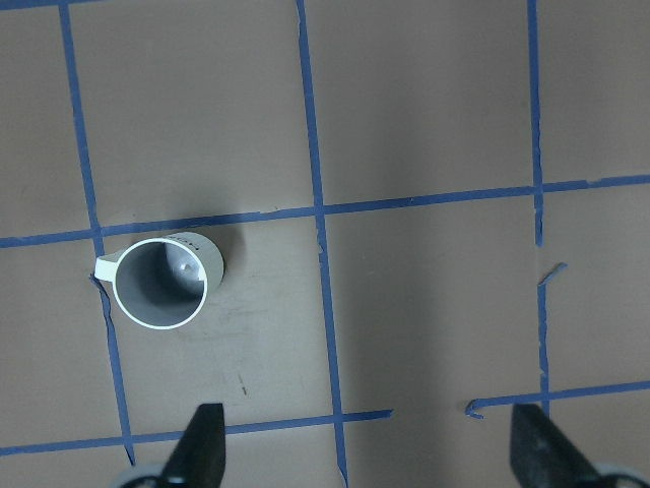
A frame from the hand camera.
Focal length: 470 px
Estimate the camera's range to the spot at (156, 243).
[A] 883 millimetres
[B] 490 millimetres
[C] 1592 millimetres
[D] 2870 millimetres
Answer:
[B]
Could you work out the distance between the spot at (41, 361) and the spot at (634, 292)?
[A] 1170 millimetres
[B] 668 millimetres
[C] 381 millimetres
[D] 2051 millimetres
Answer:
[B]
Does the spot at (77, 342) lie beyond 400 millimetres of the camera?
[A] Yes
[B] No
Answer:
[A]
